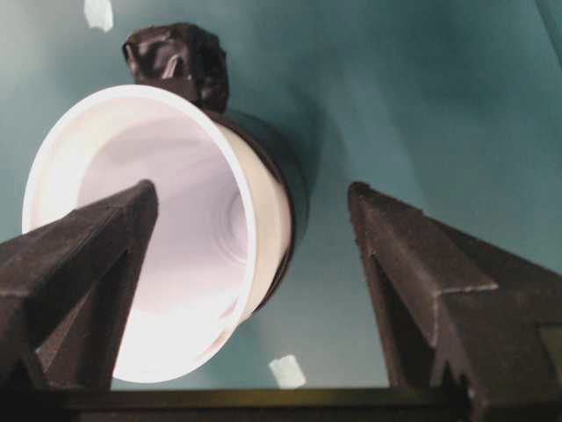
(1) How far would I have to move to get from the point at (174, 38) to the point at (307, 13) in a straight line?
(a) 0.077 m
(b) 0.166 m
Solution: a
(2) Depth estimate for the point at (157, 17), please.
(a) 0.445 m
(b) 0.233 m
Solution: b
(3) What's the z-distance of the point at (350, 331) from the camera?
(a) 0.145 m
(b) 0.245 m
(c) 0.086 m
Solution: b
(4) What's the depth to the point at (508, 48)?
(a) 0.320 m
(b) 0.216 m
Solution: b
(5) Need the closer of the point at (99, 72) and the point at (141, 334) to the camera.
(a) the point at (141, 334)
(b) the point at (99, 72)
Solution: a
(6) Distance of the point at (307, 13) from the lens?
(a) 0.224 m
(b) 0.480 m
(c) 0.328 m
Solution: a
